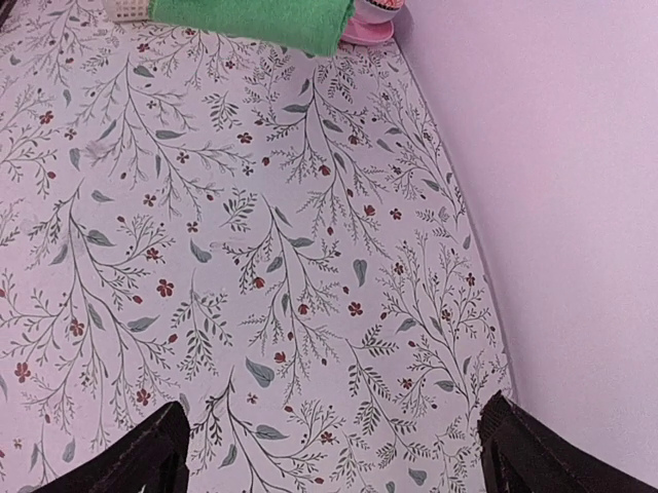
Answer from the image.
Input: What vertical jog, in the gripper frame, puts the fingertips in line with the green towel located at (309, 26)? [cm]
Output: up: 13.3
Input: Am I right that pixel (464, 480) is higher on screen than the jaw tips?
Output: no
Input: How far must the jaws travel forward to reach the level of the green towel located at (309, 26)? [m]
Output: 0.188
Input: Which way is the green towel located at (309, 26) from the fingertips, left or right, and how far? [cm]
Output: left: 1.4
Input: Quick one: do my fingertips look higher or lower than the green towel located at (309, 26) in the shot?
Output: lower
